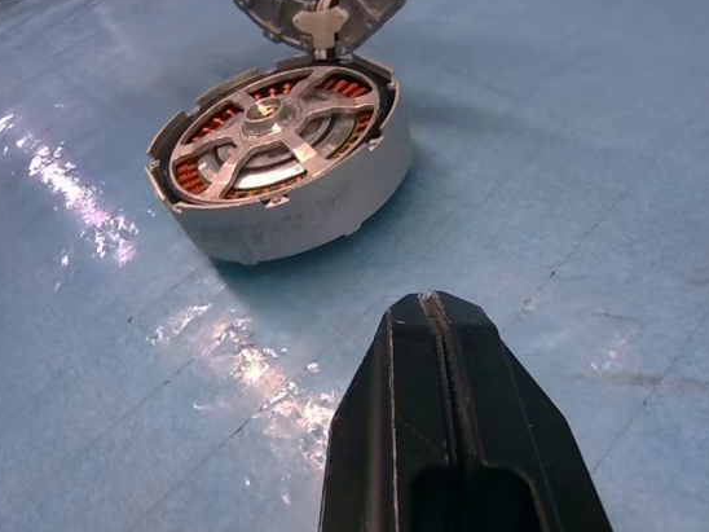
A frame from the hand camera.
**Tell me how far into the scene the rotor @ x=271, y=149 sits, measured from the camera. In centimeters, please.**
17.9

**What depth would a depth sensor at the camera report for pixel x=498, y=306 (centimeters)?**
14.6

**depth of pixel x=236, y=214
In centimeters, please.**
15.9

**dist the rotor @ x=271, y=149 to pixel x=84, y=390 (centimeters)?**
10.1

**If I drew a straight line from pixel x=498, y=306 to pixel x=218, y=343, how long would it be (centimeters)?**
8.8

**If you stretched a string from pixel x=348, y=176 straight to pixel x=250, y=140, how long would it be (centimeters)?**
4.7

**How far back from the lens is pixel x=509, y=423 (centimeters)?**
6.4

